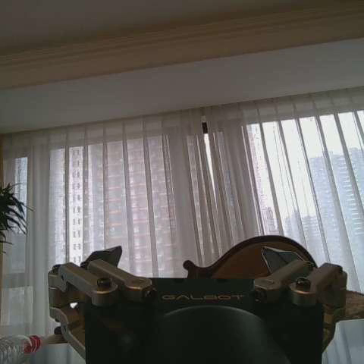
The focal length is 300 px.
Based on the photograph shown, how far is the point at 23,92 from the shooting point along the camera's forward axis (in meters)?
2.110

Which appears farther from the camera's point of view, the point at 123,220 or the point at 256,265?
the point at 123,220

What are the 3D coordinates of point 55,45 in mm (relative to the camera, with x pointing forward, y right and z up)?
(2009, -864, 938)

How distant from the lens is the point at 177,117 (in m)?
2.847

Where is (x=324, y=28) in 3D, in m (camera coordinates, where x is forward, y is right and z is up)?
(1.927, 0.930, 1.001)

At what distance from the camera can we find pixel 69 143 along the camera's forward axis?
2.852 meters

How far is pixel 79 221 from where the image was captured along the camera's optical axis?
104.07 inches

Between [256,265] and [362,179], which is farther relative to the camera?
[362,179]

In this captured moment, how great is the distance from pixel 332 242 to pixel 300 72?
138.8 cm

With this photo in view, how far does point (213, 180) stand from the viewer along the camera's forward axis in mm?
2673

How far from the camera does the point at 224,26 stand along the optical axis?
6.427 ft

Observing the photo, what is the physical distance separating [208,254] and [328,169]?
1.298 m

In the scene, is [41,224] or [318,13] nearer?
[318,13]

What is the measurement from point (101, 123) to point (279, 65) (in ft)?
5.536

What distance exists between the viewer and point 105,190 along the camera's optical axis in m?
2.700

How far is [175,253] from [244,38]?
172.3 cm

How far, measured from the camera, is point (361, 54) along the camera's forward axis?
207.3 cm

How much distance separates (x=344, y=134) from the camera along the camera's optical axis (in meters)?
2.689

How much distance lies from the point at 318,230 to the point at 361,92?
139.5cm

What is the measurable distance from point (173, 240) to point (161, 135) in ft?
3.242

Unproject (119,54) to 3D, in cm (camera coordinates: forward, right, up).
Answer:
(200.5, -42.0, 86.9)
